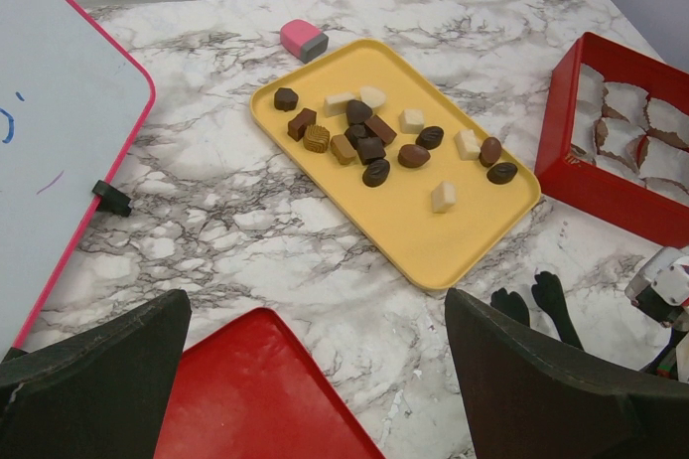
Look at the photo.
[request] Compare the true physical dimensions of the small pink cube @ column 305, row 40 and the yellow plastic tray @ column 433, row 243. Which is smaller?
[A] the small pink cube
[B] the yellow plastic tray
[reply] [A] the small pink cube
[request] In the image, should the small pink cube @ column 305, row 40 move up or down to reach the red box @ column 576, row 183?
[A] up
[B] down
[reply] [B] down
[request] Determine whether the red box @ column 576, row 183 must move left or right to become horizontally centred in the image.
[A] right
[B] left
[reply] [B] left
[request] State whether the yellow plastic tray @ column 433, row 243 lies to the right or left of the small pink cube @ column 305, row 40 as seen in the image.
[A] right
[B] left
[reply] [A] right
